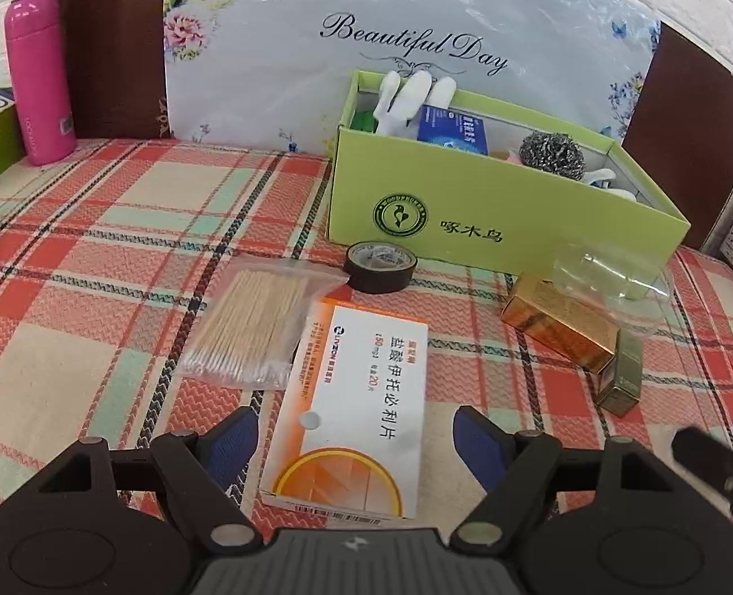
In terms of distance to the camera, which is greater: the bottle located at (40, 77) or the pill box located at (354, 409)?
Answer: the bottle
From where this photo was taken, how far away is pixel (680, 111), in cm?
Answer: approx. 33.5cm
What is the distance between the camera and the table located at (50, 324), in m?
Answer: approx. 0.201m
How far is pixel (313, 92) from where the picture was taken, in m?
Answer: approx. 0.368m
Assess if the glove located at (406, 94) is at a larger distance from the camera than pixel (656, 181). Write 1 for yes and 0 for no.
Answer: 0
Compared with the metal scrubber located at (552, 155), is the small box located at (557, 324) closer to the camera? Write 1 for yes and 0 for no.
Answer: 1
